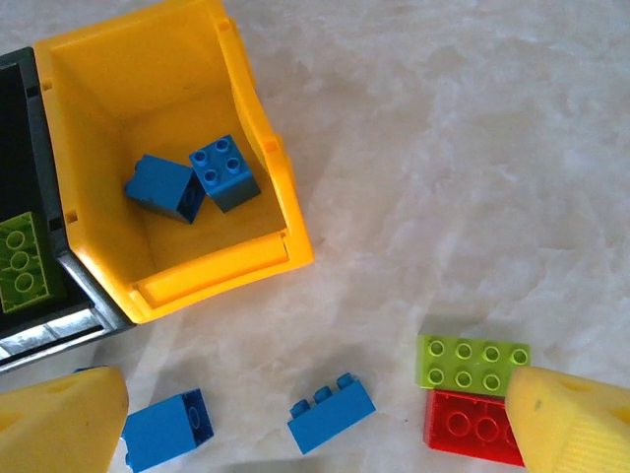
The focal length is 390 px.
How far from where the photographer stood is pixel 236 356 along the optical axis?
26.0 centimetres

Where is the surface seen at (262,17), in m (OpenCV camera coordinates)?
(-0.045, -0.192, 0.330)

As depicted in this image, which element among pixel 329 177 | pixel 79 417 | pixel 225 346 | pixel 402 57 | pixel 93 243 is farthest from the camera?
pixel 402 57

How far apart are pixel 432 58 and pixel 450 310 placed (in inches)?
7.83

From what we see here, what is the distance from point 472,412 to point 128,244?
0.232m

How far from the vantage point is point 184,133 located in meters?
0.303

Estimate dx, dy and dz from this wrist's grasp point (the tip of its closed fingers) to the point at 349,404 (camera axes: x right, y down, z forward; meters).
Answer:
(0.019, 0.057, 0.125)

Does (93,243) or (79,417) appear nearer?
(79,417)

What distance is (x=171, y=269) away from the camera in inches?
9.09

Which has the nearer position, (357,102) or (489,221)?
(489,221)

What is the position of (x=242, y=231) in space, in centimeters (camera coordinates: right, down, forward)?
(-5.2, -0.7, 28.0)

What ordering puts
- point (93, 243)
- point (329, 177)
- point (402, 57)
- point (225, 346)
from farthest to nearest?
point (402, 57) > point (329, 177) > point (225, 346) > point (93, 243)

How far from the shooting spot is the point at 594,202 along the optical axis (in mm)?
269

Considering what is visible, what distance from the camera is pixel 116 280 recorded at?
21.9cm

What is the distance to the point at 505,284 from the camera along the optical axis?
0.259 metres

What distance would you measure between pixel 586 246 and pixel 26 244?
0.385m

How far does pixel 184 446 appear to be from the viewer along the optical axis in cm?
21.8

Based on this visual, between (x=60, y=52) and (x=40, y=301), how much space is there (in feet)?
0.522

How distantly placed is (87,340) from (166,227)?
9.1 centimetres

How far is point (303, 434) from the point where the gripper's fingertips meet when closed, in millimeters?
143

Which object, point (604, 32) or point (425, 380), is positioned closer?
point (425, 380)

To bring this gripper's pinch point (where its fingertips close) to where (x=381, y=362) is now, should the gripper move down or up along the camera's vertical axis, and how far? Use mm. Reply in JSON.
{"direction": "down", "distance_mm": 44}

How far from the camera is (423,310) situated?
25.9 cm

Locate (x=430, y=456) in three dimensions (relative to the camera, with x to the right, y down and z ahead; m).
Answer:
(0.071, 0.133, 0.236)

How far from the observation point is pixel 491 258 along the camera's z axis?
265 mm

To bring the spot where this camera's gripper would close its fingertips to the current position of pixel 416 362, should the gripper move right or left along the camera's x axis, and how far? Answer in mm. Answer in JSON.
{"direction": "right", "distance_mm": 65}
